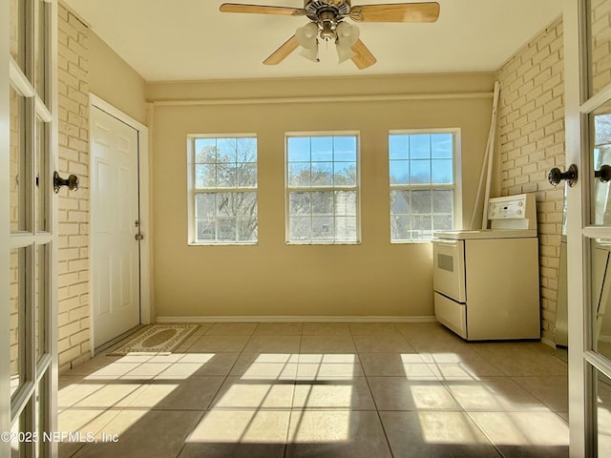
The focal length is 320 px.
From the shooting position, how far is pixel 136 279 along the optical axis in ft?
11.1

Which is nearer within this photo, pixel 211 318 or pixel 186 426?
pixel 186 426

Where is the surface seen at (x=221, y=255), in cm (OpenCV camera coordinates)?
(-95, 29, 356)

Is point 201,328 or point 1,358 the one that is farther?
point 201,328

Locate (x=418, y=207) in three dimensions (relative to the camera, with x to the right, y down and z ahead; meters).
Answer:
(1.27, -0.24, 3.57)

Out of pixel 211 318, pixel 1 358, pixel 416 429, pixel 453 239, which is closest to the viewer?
pixel 1 358

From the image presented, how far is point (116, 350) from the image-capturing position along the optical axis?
2.74 metres

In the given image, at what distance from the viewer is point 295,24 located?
103 inches

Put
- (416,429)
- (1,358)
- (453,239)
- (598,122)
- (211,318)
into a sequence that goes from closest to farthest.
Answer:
(1,358) → (598,122) → (416,429) → (453,239) → (211,318)

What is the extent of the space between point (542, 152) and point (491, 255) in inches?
39.7

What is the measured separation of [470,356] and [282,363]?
4.93 feet

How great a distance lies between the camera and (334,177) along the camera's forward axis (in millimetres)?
3607

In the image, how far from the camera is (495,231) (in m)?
2.88

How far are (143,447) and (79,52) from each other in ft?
9.29

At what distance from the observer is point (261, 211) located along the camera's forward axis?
3549 millimetres

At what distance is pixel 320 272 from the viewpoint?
352 centimetres

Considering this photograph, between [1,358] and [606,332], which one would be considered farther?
[606,332]

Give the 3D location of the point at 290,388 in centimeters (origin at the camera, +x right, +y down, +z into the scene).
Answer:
(-10, 103, 205)

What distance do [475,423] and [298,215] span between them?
2.48 m

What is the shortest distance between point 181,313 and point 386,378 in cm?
240

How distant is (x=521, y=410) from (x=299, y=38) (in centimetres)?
263

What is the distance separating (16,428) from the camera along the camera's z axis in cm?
74

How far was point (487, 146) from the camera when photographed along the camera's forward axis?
11.3 ft
